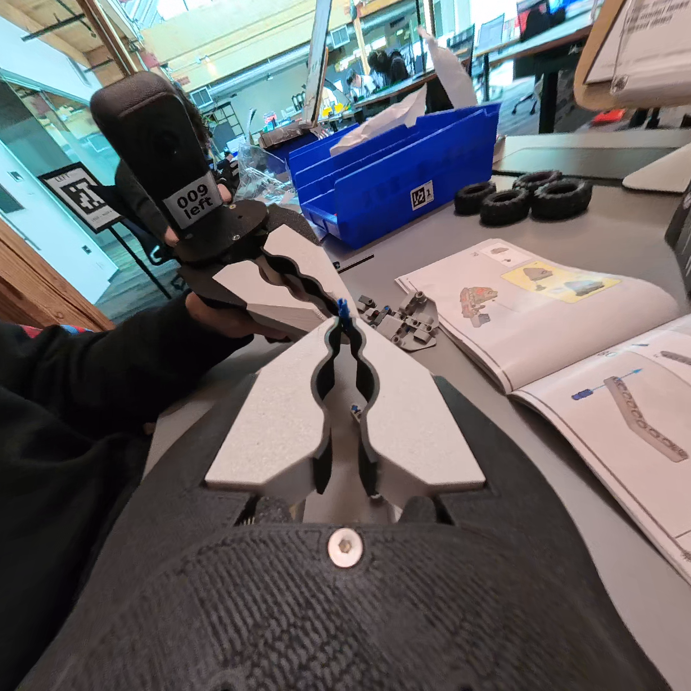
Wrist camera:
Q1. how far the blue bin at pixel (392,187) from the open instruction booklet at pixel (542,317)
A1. 11.8 inches.

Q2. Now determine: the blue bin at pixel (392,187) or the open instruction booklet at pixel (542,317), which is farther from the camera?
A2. The blue bin.

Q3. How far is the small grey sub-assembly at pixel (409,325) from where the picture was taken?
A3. 10.5 inches.

